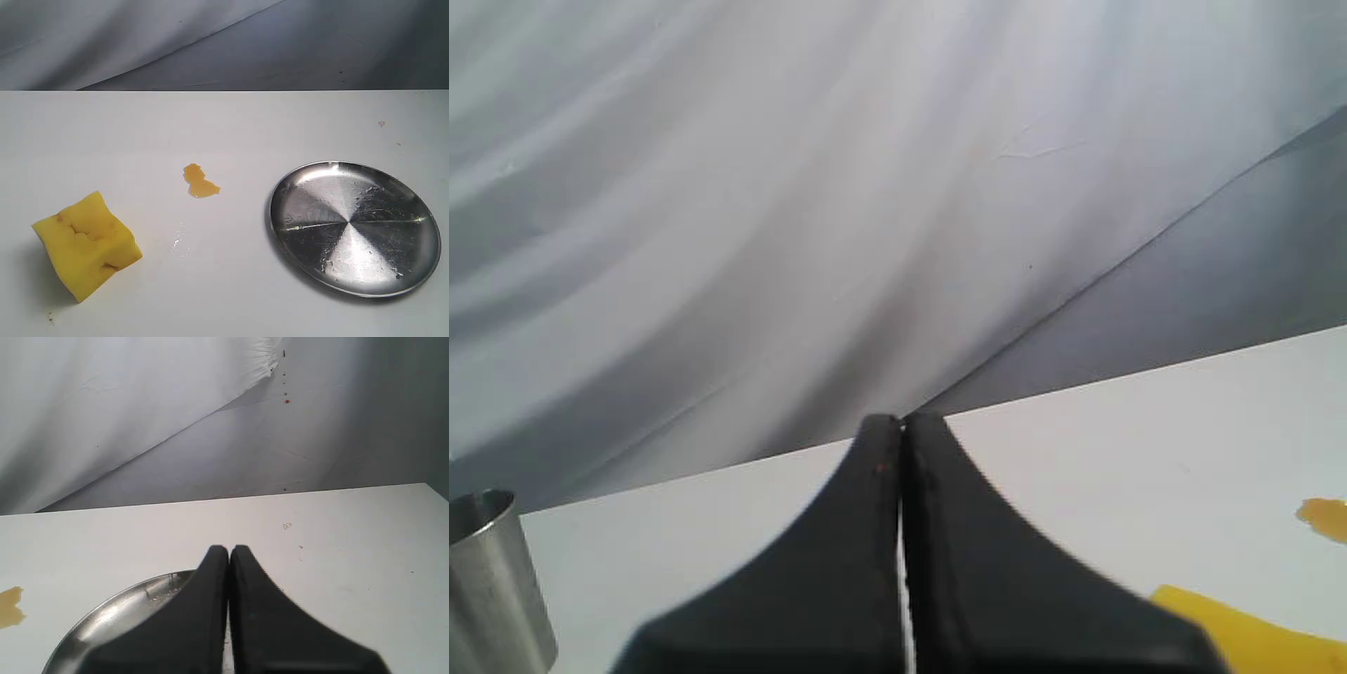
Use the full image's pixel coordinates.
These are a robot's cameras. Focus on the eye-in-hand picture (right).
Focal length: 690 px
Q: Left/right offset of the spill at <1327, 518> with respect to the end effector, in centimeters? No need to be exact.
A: Roughly 21 centimeters to the right for the spill at <1327, 518>.
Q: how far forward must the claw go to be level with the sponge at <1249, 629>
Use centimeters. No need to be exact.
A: I'd say 11 centimeters.
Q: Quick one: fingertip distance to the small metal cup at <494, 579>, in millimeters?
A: 296 millimeters, roughly.
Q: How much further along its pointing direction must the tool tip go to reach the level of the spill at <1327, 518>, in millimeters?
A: Roughly 180 millimeters ahead of the tips.
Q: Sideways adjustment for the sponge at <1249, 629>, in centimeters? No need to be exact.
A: 14 centimeters to the right, more or less.
